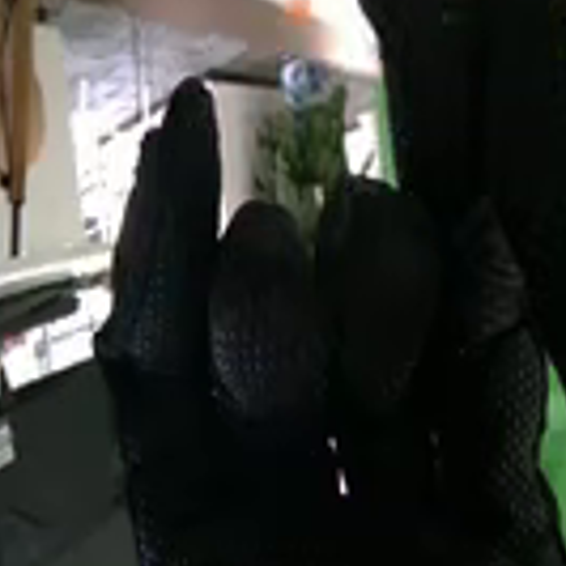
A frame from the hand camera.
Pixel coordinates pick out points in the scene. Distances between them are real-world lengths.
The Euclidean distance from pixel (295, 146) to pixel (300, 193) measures 0.15 m.
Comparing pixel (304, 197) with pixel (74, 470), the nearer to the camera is pixel (74, 470).
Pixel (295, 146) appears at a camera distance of 2.73 m.
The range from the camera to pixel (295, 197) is 2.77 m.
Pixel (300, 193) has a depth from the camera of 2.76 m.
